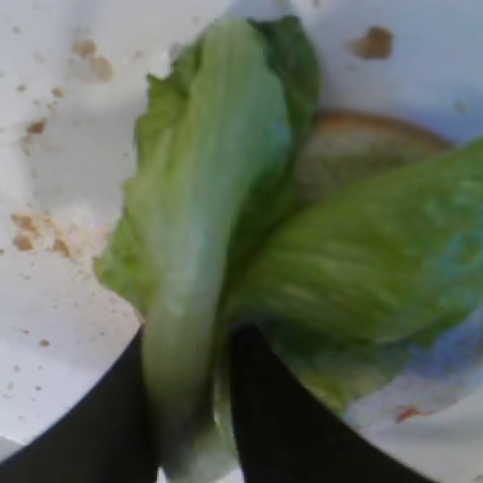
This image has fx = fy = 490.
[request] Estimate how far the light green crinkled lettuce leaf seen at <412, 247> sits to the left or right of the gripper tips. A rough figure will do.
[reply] Right 0.04 metres.
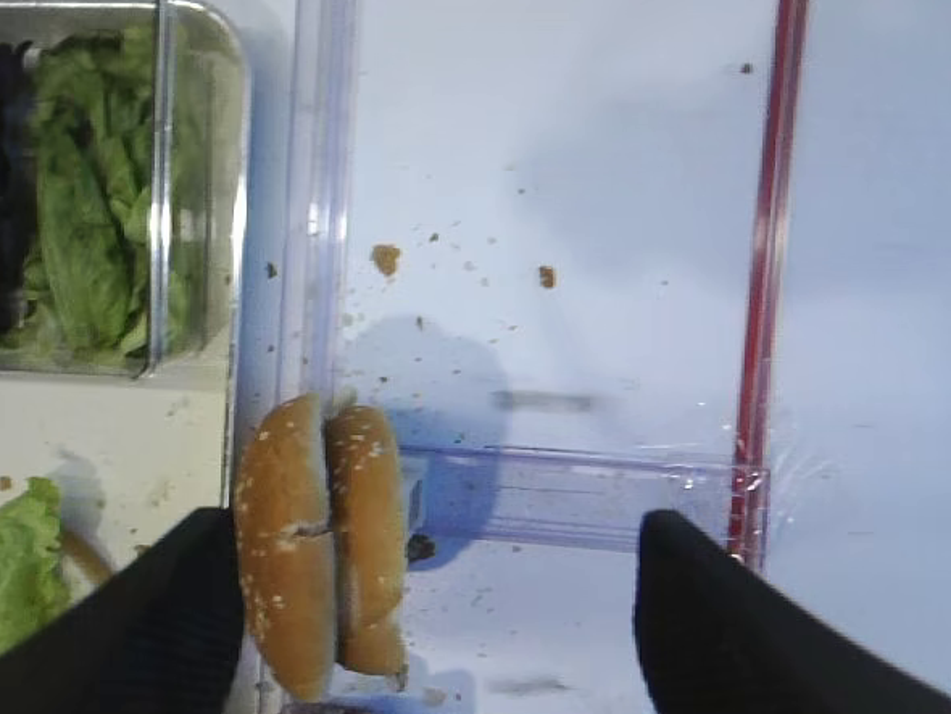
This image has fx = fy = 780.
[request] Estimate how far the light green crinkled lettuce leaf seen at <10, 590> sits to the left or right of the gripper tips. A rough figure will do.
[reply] Left 0.16 metres.
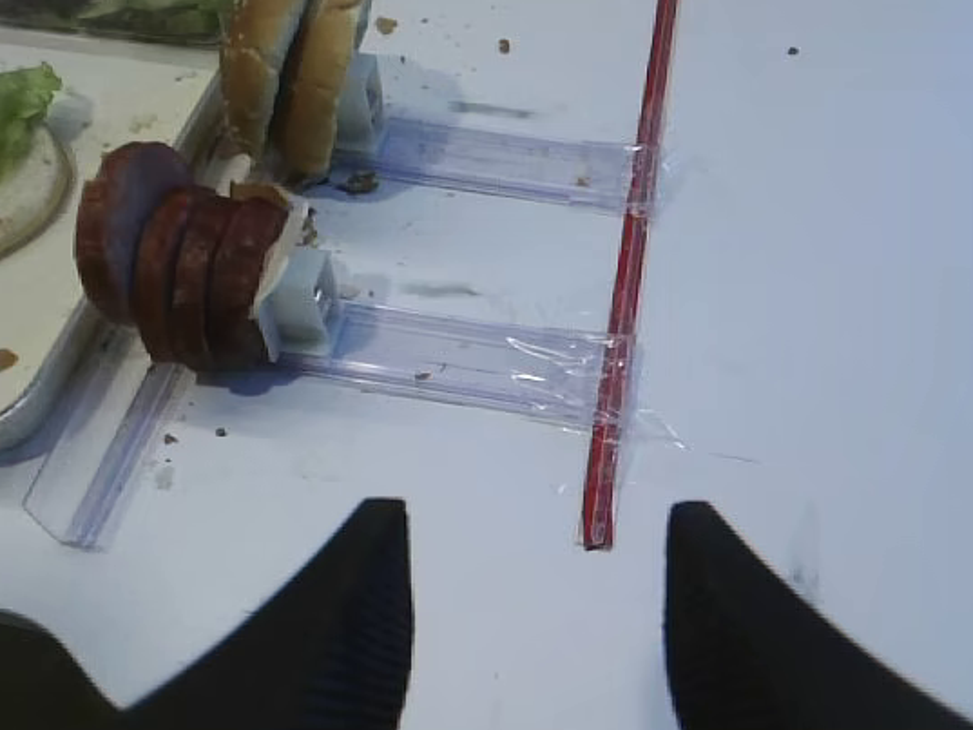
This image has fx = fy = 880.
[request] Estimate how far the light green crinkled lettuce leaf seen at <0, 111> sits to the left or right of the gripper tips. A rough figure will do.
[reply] Left 0.22 metres.
